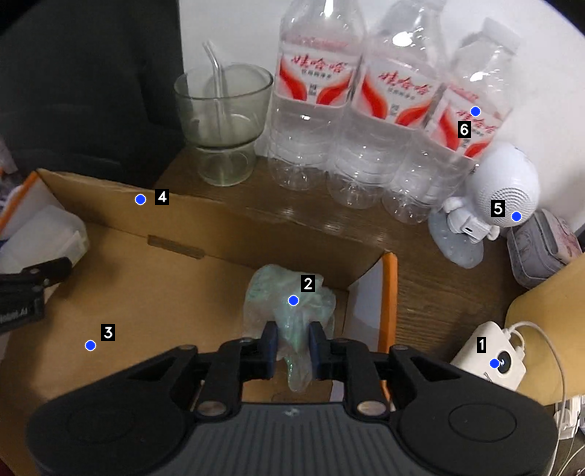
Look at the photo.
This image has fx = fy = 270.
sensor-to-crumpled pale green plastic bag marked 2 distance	14 centimeters
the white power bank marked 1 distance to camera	17 centimeters
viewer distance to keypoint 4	17 centimeters
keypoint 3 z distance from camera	17 centimeters
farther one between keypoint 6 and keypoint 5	Keypoint 5
